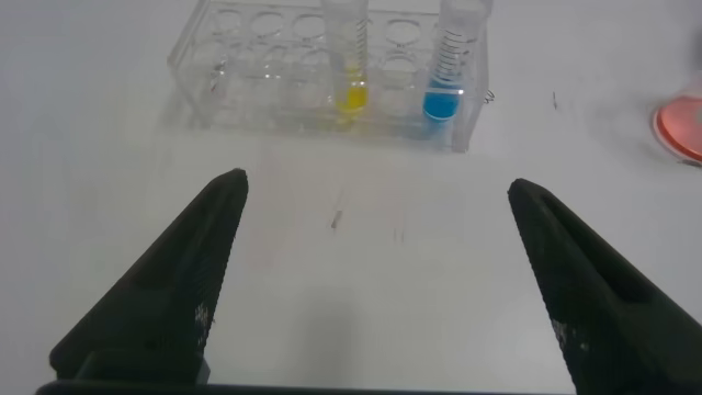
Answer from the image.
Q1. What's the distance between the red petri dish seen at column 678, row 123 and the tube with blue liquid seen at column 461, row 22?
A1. 24.0 centimeters

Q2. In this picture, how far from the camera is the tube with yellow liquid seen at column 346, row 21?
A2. 22.9 centimeters

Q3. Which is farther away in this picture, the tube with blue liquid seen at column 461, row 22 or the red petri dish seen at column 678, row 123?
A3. the red petri dish

